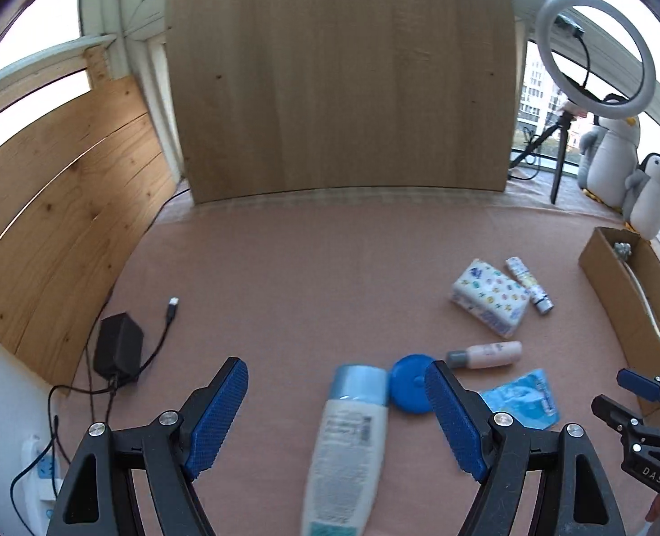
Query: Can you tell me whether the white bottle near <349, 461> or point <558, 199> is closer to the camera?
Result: Weighing the white bottle near <349, 461> against point <558, 199> for camera distance, the nearer is the white bottle near <349, 461>.
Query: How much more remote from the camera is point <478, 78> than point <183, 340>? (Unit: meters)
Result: Measured from the camera, point <478, 78> sits behind point <183, 340> by 0.055 m.
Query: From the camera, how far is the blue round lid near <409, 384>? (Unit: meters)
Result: The distance from the camera to the blue round lid near <409, 384> is 0.195 m.
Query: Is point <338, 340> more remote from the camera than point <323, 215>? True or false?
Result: false
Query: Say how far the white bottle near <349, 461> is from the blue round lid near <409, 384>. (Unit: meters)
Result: A string stretched from the white bottle near <349, 461> to the blue round lid near <409, 384> would measure 0.077 m.
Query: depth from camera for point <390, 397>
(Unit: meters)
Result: The distance between the camera and point <390, 397> comes out to 0.196 m.
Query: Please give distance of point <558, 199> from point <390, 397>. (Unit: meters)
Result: The distance separating point <558, 199> and point <390, 397> is roughly 0.525 m.
